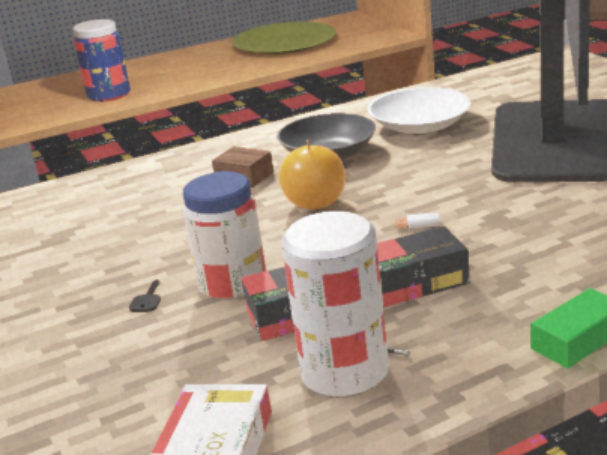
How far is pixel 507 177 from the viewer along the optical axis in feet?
3.20

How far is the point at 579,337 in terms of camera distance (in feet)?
2.23

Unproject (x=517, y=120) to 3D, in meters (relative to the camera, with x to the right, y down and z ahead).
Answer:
(0.252, -0.126, 1.100)

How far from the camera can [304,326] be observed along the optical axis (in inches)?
26.53

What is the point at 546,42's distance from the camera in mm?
980

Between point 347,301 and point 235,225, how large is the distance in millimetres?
179

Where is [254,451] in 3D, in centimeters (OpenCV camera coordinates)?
(-3.2, 14.9, 64.8)

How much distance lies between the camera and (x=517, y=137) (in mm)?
1056

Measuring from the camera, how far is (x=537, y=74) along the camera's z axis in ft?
4.16

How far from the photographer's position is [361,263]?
647mm

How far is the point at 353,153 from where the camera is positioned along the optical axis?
106.4 cm
